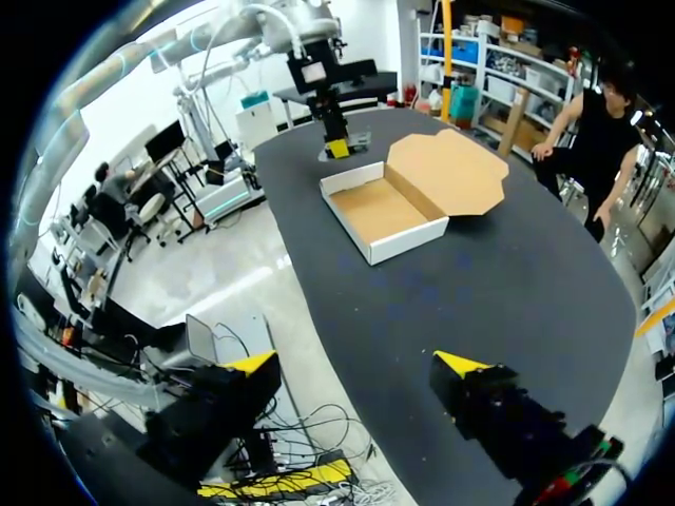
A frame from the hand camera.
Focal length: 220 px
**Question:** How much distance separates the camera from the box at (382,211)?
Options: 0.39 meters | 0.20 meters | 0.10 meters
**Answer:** 0.39 meters

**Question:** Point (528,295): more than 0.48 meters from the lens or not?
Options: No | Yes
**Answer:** No

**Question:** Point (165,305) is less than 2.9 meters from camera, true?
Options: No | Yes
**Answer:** Yes

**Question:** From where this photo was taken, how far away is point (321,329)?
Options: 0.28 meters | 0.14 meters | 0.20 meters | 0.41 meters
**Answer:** 0.28 meters

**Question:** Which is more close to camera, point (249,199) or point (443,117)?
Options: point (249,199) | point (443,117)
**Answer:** point (443,117)

